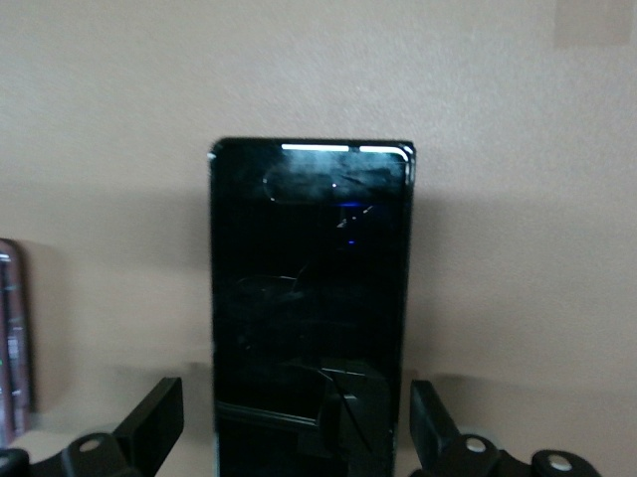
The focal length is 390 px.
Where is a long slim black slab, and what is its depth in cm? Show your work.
Location: (311, 279)
Opposite edges: (212, 307), (405, 307)
Span in the image = 405 − 212 = 193 px
Physical span ≈ 6.9 cm
Depth = focal length × physical span ÷ span in the image = 390 × 6.9 ÷ 193 = 13.9 cm
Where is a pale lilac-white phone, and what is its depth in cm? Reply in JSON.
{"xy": [11, 339], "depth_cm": 15.4}
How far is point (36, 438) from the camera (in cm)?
16.8
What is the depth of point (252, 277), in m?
0.14
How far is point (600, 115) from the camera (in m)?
0.12
